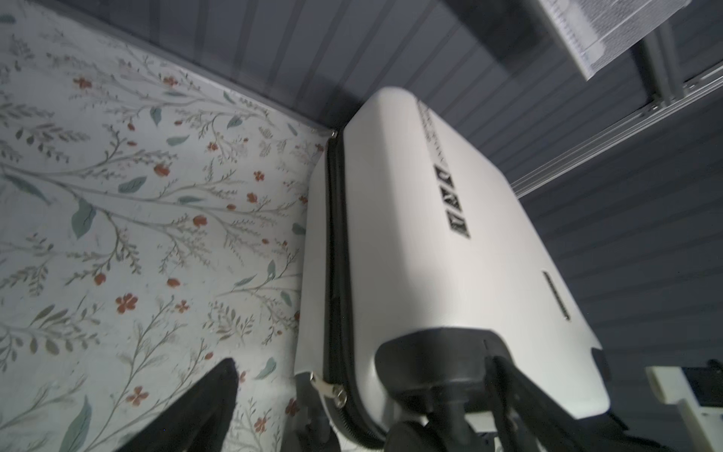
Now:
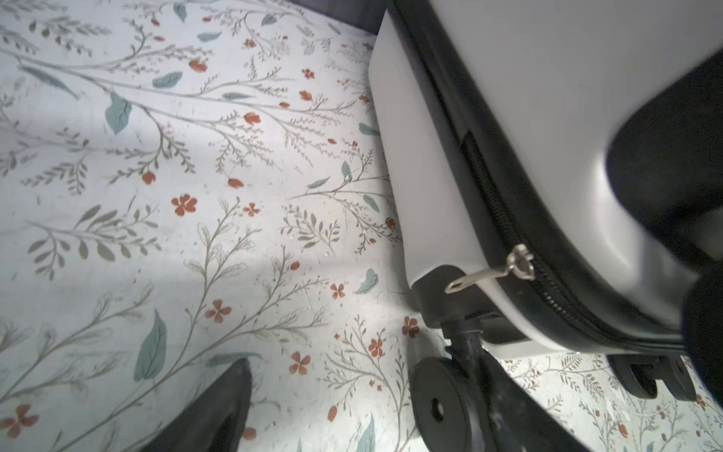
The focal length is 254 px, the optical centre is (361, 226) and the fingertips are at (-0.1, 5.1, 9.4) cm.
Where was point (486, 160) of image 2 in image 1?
[342, 323]
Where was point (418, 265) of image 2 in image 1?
[299, 364]
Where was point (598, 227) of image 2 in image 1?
[368, 390]
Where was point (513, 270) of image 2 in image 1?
[334, 398]
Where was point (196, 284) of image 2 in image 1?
[123, 373]
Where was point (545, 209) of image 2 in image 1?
[354, 369]
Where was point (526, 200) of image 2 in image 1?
[349, 359]
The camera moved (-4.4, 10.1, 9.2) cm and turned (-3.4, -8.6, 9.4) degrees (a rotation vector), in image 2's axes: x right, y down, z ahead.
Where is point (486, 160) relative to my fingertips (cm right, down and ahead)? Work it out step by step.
Same point in image 1: (342, 323)
Lens distortion: small, but non-square pixels can throw off triangulation
Depth ≈ 13.0 cm
Right of the camera ≈ 6.4 cm
Down from the camera ≈ -3.2 cm
Offset = (right, down, depth) - fingertips = (6.4, -3.2, 13.0) - (-0.1, 5.1, 9.4) = (6.5, -8.3, 3.6) cm
Between the fingers? no
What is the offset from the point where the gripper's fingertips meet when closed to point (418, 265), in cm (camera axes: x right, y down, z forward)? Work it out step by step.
Same point in image 1: (299, 364)
Lens distortion: small, but non-square pixels can throw off triangulation
Depth ≈ 18.7 cm
Right of the camera ≈ 4.1 cm
Down from the camera ≈ 2.7 cm
Offset = (right, down, depth) - fingertips = (4.1, 2.7, 18.7) - (-0.1, 5.1, 9.4) = (4.2, -2.4, 9.3) cm
Between the fingers? no
